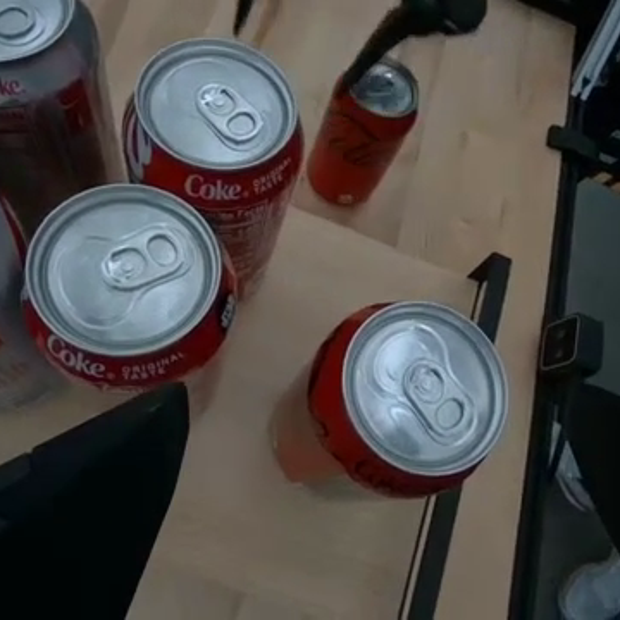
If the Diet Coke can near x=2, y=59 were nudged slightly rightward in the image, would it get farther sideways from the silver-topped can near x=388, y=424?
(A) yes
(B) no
B
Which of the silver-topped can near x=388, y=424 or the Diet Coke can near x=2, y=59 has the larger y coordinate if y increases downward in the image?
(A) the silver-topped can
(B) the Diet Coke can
A
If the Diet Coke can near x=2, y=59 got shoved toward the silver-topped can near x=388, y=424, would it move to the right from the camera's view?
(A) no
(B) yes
B
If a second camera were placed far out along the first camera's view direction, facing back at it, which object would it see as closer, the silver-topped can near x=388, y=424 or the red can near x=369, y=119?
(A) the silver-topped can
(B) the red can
B
